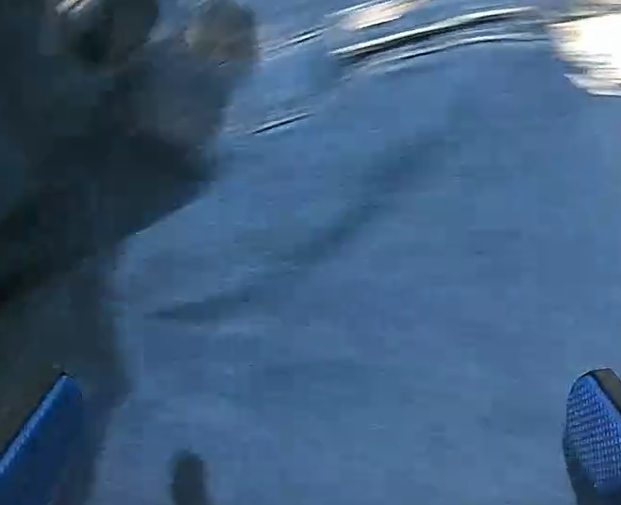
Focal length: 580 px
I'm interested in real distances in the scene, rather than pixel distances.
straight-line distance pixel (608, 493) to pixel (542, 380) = 10.1 centimeters
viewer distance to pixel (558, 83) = 24.1 centimeters
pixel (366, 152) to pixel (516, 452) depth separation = 6.8 centimeters
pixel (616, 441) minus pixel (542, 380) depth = -9.8 centimeters
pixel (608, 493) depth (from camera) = 9.0 centimeters
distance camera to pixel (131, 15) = 38.7 centimeters
